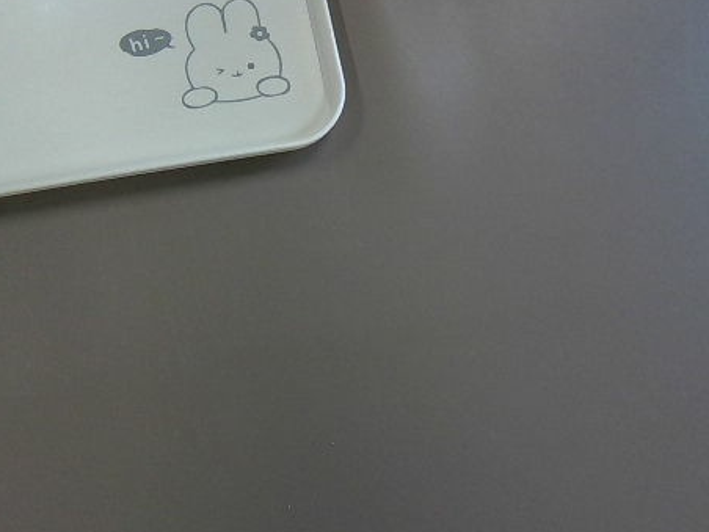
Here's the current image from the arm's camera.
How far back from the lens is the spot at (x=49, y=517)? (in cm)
35.8 cm
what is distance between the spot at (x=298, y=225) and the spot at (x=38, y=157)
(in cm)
14.3 cm
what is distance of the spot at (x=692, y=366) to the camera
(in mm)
402 mm
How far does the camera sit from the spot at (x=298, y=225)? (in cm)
39.6 cm
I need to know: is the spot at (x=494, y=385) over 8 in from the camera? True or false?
true
